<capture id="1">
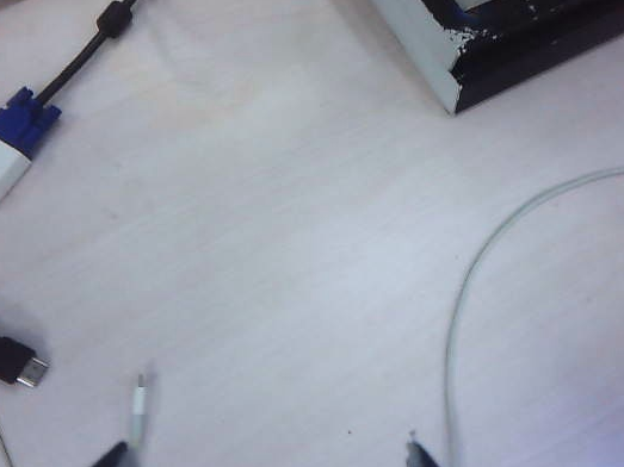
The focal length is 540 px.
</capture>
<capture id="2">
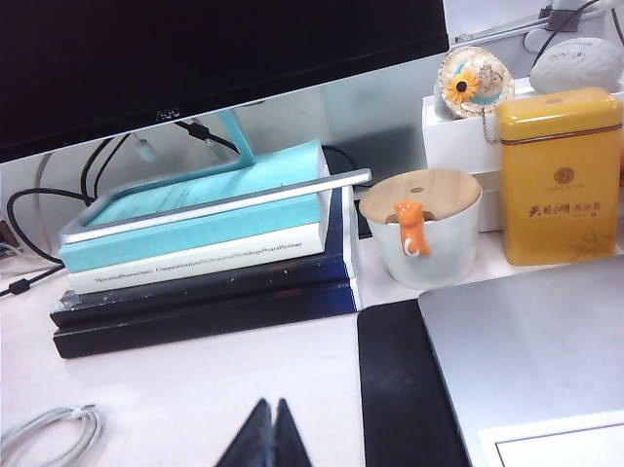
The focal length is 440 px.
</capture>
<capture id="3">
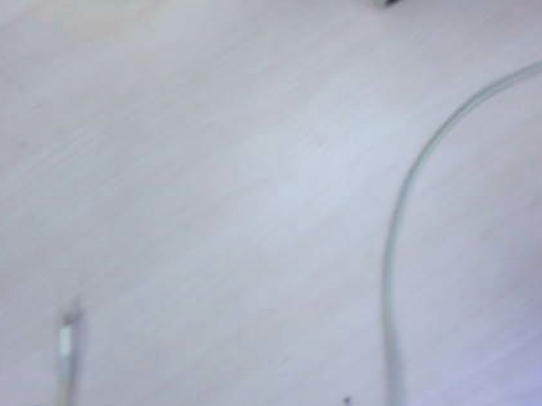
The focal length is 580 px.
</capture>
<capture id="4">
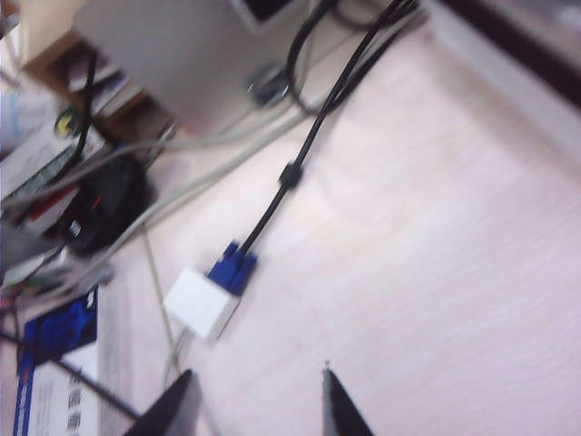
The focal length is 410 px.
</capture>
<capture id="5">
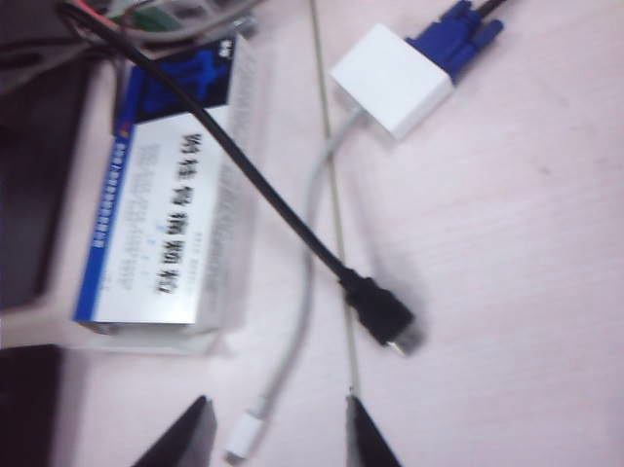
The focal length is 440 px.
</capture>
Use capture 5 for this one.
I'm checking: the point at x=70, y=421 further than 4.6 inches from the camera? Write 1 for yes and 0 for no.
1
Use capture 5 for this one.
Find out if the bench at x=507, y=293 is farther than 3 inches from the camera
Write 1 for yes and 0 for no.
1
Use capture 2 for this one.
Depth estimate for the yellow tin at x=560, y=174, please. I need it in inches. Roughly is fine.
14
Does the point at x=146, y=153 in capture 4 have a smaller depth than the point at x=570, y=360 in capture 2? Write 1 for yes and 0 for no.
0
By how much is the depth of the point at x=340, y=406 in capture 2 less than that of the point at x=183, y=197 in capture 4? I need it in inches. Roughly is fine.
4
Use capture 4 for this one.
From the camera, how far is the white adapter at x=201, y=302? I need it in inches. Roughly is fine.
13
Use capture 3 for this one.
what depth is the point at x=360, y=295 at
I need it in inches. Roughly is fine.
12
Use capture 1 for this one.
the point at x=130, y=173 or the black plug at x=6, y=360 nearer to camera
black plug at x=6, y=360
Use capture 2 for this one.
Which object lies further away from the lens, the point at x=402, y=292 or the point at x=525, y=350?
point at x=402, y=292
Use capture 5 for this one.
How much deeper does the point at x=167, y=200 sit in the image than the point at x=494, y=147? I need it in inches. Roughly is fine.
2
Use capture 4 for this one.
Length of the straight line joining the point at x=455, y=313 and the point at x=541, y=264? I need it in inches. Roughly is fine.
2
